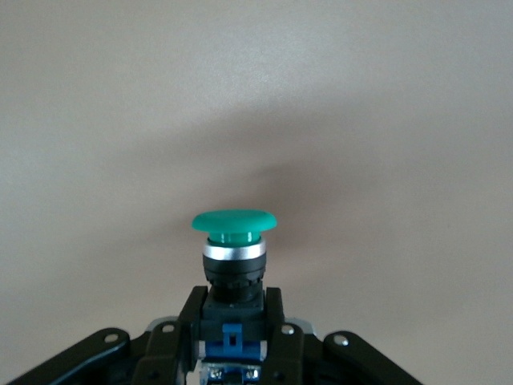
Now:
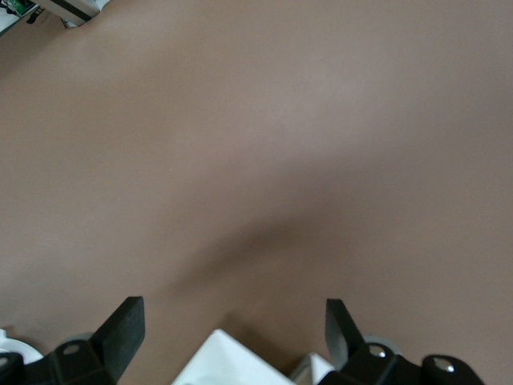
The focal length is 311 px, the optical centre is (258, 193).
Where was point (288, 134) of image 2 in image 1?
[86, 177]
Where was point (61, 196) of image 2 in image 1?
out of view
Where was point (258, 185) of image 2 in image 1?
[45, 238]
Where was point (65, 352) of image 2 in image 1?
on the gripper
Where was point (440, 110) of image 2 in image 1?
[288, 177]
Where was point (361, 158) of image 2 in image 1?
[182, 223]
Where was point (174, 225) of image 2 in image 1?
out of view
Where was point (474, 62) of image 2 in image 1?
[337, 122]
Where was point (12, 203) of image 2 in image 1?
out of view
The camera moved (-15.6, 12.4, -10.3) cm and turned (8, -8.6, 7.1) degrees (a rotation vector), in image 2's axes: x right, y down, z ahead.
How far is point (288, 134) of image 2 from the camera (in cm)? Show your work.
Same point in image 1: (86, 177)
Lens distortion: small
With the camera's turn undone = (86, 177) rotated by (-8, 8.6, -7.1) degrees = (144, 237)
Disparity in x = 144 - 288 = -144 px
Pixels from centre = 144 - 258 = -114 px
Depth = (focal length * move right - pixels from centre * move ahead) / disparity = (311 * (-15.6) - (-114) * (-10.3)) / (-144) = (-4851.6 - 1174.2) / (-144) = -6025.8 / (-144) = 41.8 cm
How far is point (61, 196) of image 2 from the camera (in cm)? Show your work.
Same point in image 1: out of view, so can't triangulate
Depth by eye: about 47.1 cm
